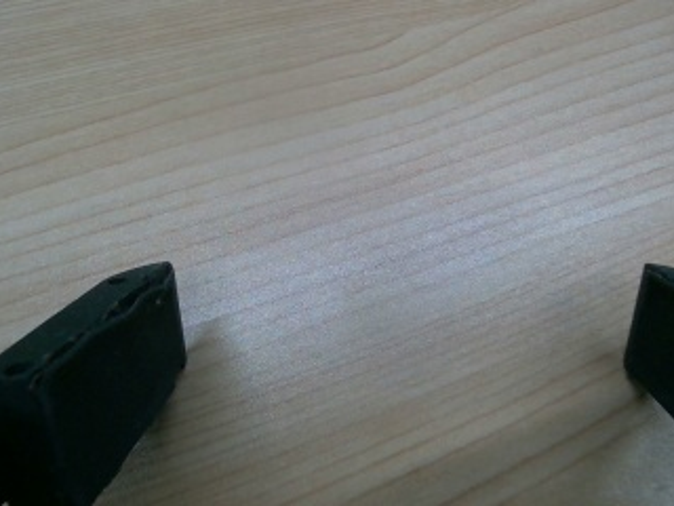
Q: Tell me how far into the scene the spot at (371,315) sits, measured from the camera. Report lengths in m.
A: 0.102 m from the camera.
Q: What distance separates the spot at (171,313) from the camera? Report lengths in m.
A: It's roughly 0.081 m from the lens.
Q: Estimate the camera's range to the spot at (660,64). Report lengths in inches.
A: I'd estimate 5.2 in.
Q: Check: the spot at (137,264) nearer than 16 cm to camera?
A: Yes.
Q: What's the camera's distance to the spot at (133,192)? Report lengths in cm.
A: Maybe 11.9 cm.
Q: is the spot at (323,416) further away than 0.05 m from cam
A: Yes.
